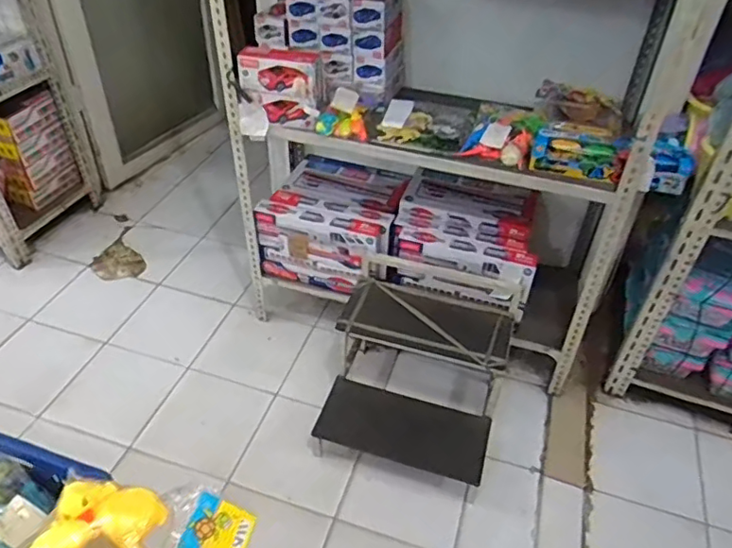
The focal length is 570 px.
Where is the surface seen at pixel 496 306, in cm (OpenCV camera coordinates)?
(36.2, 9.1, 160.0)

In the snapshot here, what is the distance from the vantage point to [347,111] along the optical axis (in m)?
1.446

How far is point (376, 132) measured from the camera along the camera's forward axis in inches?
58.48

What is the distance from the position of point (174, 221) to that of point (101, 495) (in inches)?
88.22

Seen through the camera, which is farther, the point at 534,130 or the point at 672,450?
the point at 672,450

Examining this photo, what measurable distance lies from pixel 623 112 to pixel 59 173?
2.009m

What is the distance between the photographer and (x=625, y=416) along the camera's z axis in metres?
1.680

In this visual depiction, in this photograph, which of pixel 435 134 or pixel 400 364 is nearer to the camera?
pixel 435 134

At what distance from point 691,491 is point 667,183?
2.734ft

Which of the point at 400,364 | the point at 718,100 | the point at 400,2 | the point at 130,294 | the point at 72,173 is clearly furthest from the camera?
the point at 72,173

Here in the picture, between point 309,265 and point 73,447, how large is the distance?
0.822 metres

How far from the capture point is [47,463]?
0.836m

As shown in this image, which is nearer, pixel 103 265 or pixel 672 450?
pixel 672 450

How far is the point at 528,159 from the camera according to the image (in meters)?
1.332

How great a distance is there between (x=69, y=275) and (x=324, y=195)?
1.027 metres

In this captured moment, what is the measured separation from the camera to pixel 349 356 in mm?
1704

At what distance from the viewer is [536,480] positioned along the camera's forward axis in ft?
4.987

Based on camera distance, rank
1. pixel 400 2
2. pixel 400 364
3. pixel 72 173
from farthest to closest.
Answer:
pixel 72 173
pixel 400 364
pixel 400 2

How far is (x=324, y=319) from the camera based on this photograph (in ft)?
6.084

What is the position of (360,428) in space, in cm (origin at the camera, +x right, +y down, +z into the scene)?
(-1.4, 40.6, 150.9)

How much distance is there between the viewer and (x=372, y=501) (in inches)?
58.84

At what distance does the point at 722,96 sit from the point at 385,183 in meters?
0.941

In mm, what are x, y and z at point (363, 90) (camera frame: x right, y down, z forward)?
(-6, -498, 1556)
